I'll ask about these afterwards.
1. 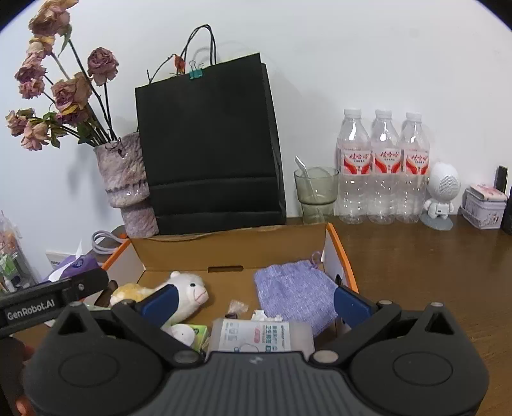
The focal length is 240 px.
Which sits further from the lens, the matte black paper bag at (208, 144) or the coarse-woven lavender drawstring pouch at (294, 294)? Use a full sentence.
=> Between the coarse-woven lavender drawstring pouch at (294, 294) and the matte black paper bag at (208, 144), the greater distance from the camera belongs to the matte black paper bag.
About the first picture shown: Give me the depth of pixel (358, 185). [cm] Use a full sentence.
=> The distance between the lens and pixel (358, 185) is 41.3 cm.
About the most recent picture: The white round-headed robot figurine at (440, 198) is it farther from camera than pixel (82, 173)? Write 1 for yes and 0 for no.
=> 0
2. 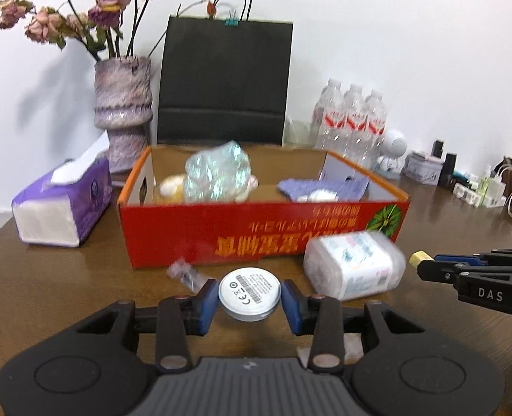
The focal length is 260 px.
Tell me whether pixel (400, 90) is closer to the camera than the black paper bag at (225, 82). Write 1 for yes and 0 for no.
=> 0
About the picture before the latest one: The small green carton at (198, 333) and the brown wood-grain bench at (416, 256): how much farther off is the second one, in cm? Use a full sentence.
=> Along the optical axis, the brown wood-grain bench at (416, 256) is offset behind the small green carton at (198, 333) by 8.7 cm.
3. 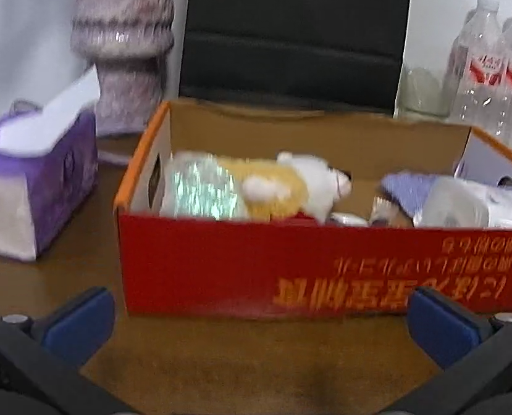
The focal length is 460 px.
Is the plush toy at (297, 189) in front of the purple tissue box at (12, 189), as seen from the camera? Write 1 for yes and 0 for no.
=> 0
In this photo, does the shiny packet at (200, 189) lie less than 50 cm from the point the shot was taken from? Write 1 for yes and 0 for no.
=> 1
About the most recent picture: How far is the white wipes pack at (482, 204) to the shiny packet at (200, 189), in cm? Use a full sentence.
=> The estimated distance from the shiny packet at (200, 189) to the white wipes pack at (482, 204) is 16.9 cm.
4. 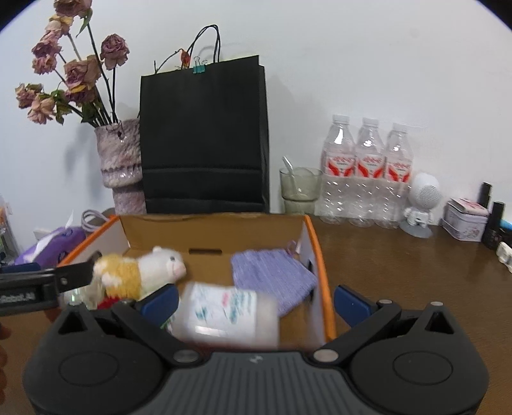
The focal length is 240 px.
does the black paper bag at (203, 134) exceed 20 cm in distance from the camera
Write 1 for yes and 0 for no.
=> 1
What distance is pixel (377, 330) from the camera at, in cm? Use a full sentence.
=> Pixel (377, 330) has a depth from the camera of 6.5 cm.
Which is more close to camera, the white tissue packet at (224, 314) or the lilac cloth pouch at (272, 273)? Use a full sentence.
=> Of the white tissue packet at (224, 314) and the lilac cloth pouch at (272, 273), the one in front from the camera's view is the white tissue packet.
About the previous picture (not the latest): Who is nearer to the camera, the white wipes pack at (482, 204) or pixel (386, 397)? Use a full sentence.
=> Out of the white wipes pack at (482, 204) and pixel (386, 397), closest to the camera is pixel (386, 397).
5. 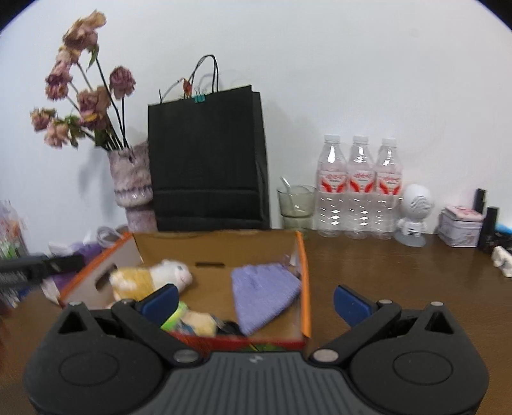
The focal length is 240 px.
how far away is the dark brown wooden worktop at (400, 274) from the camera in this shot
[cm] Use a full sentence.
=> The dark brown wooden worktop at (400, 274) sits 36.5 cm from the camera.
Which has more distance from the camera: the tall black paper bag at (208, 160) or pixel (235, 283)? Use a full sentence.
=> Depth comparison of pixel (235, 283) and the tall black paper bag at (208, 160): the farther is the tall black paper bag at (208, 160).
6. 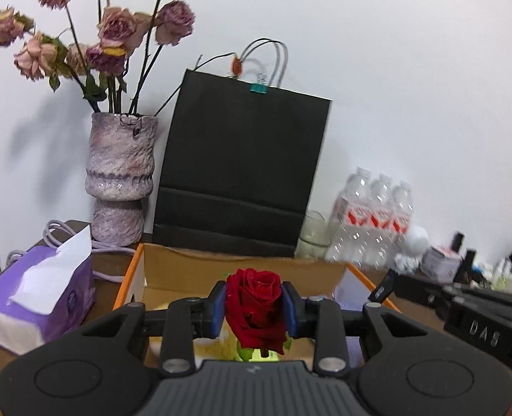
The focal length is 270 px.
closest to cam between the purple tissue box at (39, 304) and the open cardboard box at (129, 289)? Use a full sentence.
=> Weighing the purple tissue box at (39, 304) against the open cardboard box at (129, 289) for camera distance, the nearer is the purple tissue box.
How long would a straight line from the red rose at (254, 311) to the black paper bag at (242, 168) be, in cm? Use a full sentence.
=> Measured in 3D, the distance from the red rose at (254, 311) to the black paper bag at (242, 168) is 32.4 cm.
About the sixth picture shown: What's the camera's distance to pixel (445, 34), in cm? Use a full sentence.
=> Judging by eye, pixel (445, 34) is 47.2 cm from the camera.
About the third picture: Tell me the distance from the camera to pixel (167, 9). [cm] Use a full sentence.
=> From where the picture was taken, pixel (167, 9) is about 51.5 cm away.
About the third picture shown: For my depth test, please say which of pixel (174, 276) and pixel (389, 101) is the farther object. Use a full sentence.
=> Of pixel (174, 276) and pixel (389, 101), the camera is farther from pixel (389, 101).
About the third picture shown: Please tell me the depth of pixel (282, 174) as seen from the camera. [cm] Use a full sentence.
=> The image puts pixel (282, 174) at a depth of 31.5 cm.
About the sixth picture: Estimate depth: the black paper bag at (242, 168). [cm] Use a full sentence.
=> From where the picture was taken, the black paper bag at (242, 168) is about 43.1 cm away.
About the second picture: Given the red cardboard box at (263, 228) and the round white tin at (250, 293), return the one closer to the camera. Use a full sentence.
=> In the depth comparison of the red cardboard box at (263, 228) and the round white tin at (250, 293), the closer one is the round white tin.
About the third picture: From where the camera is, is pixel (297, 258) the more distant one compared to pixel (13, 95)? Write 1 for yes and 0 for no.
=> 0
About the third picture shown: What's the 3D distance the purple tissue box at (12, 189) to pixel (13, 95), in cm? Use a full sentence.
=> The actual distance between the purple tissue box at (12, 189) and pixel (13, 95) is close to 48.1 cm.
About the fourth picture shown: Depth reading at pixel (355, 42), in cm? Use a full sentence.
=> From the lens, pixel (355, 42) is about 34.1 cm away.
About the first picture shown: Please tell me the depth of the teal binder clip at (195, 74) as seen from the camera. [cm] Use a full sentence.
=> The image puts the teal binder clip at (195, 74) at a depth of 32.9 cm.
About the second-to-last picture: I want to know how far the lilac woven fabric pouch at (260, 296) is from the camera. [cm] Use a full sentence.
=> The distance between the camera and the lilac woven fabric pouch at (260, 296) comes out to 33.2 cm.
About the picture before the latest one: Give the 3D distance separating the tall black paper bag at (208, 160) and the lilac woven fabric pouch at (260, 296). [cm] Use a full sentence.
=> The actual distance between the tall black paper bag at (208, 160) and the lilac woven fabric pouch at (260, 296) is close to 28.1 cm.
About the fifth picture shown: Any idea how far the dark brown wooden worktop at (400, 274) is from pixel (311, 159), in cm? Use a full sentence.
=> The straight-line distance between the dark brown wooden worktop at (400, 274) and pixel (311, 159) is 31.2 cm.
